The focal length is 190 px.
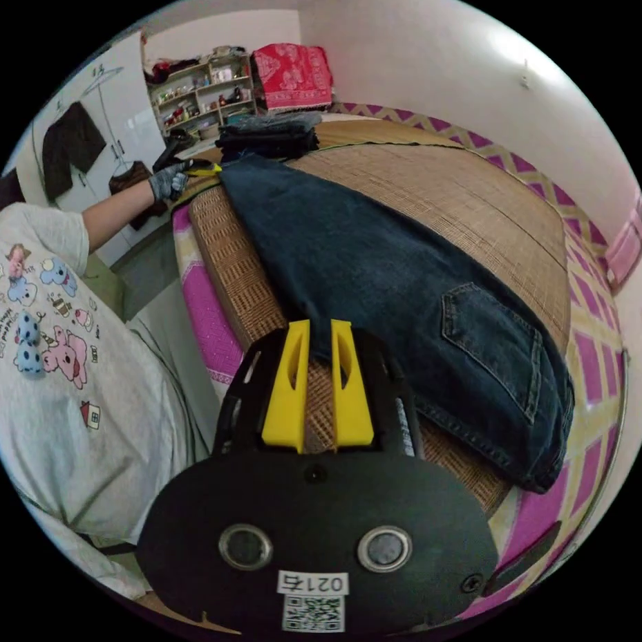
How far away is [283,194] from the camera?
0.398 meters

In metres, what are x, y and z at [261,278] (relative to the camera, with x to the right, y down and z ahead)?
(-0.090, -0.064, 0.284)

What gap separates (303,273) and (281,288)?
1.49 inches

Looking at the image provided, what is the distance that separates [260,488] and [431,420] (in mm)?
191

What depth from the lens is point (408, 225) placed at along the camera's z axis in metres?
0.321

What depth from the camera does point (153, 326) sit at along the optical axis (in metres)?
0.411

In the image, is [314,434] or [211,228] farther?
[211,228]

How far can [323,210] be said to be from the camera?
35.9 cm

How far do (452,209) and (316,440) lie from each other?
0.561 m

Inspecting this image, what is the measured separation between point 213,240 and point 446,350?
1.424 ft

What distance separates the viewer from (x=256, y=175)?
18.63 inches

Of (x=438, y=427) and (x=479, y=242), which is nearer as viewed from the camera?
(x=438, y=427)

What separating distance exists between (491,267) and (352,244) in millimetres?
275

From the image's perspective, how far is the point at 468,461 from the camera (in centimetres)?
14.7

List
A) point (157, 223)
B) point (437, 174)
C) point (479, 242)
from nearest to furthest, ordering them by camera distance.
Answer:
point (479, 242), point (437, 174), point (157, 223)

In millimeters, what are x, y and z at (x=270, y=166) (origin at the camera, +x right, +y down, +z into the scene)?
(-160, -492, 498)

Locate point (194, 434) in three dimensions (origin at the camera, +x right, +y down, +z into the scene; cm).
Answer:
(-23.2, 20.7, 27.7)

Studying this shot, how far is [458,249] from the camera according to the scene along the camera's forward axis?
277 mm

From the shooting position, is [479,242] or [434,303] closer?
[434,303]

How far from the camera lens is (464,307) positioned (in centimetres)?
22.1

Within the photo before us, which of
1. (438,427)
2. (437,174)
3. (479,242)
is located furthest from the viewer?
(437,174)

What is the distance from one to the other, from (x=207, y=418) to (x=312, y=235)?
14.55 inches

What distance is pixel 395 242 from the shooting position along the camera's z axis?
299mm
